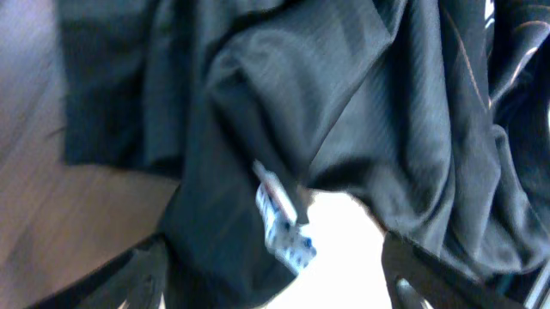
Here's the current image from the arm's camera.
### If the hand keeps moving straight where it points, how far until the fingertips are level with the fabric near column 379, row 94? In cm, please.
5.0

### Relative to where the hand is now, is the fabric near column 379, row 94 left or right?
right

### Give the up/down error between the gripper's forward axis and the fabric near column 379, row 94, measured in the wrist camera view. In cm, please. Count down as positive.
-4.4

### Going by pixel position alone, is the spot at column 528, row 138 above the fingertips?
yes

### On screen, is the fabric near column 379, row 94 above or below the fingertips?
above

